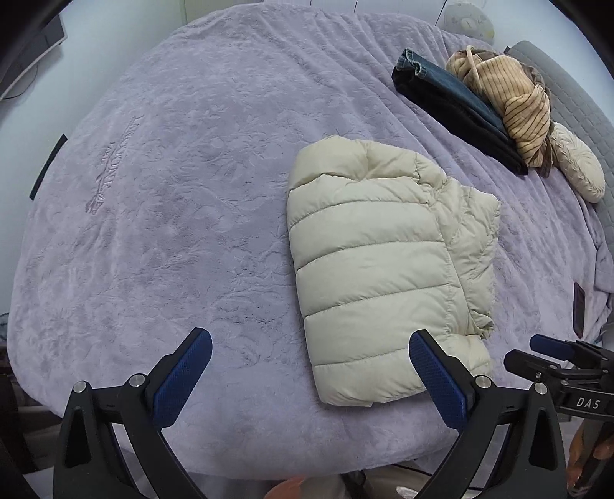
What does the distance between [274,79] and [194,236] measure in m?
0.413

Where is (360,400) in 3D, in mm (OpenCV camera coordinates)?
(43, 115, 169)

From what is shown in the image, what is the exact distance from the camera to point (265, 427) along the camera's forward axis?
0.200m

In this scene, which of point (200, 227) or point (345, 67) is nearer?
point (200, 227)

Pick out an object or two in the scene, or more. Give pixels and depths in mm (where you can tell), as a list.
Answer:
- dark phone [578,307]
- striped tan garment [510,100]
- lavender bed cover [173,200]: 283 mm
- cream cushion [576,165]
- cream quilted puffer jacket [380,261]: 189 mm

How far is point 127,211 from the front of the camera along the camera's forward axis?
270mm

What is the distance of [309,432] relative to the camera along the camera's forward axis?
202mm

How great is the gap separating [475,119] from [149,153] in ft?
2.434

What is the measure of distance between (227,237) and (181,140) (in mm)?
215

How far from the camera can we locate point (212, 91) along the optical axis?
0.379m

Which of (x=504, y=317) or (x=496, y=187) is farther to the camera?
(x=496, y=187)

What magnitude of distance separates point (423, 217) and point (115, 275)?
37.5cm

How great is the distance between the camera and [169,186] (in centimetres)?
28.9

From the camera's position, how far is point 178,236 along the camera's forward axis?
26.8cm

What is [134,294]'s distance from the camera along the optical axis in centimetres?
23.5

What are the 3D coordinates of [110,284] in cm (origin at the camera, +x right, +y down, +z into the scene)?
(-26.7, 3.0, 23.4)

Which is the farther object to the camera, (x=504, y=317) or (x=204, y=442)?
(x=504, y=317)

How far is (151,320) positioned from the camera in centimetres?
22.9
